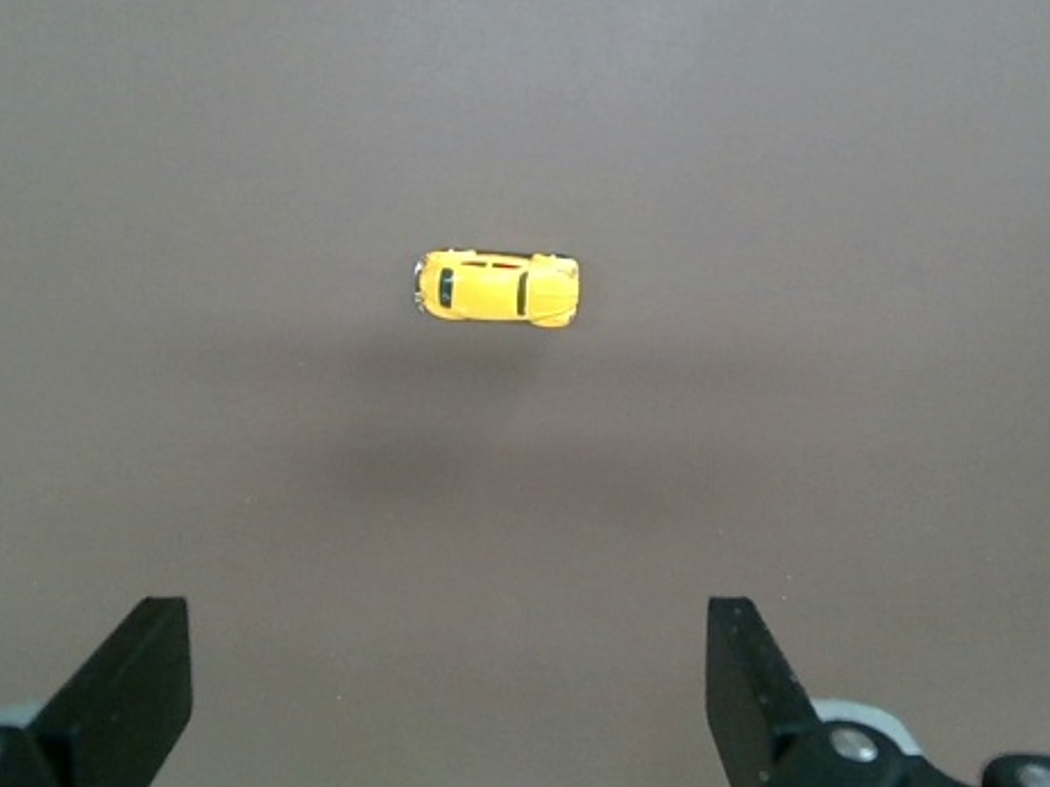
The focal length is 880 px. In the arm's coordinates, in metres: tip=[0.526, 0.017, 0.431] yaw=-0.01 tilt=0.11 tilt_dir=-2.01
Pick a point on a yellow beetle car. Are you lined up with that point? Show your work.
Yellow beetle car: pixel (495, 286)
Where the gripper would land: (520, 249)
Gap right in the image ≈ -0.016 m
Gap up in the image ≈ -0.019 m
Image right, in the arm's axes = (cos(yaw), sin(yaw)) = (cos(-0.01), sin(-0.01)) = (1.000, -0.010)
Image up, in the arm's axes = (-sin(yaw), cos(yaw)) = (0.010, 1.000)
Move = gap right × image right + gap up × image up = -0.016 × (1.000, -0.010) + (-0.019) × (0.010, 1.000) = (-0.016, -0.019) m
New position = tip + move = (0.526, 0.017) + (-0.016, -0.019) = (0.510, -0.002) m
Distance to move = √((-0.016)² + (-0.019)²) = 0.025 m
Lined up (within 0.02 m)? 0.025 ≥ 0.02, so no
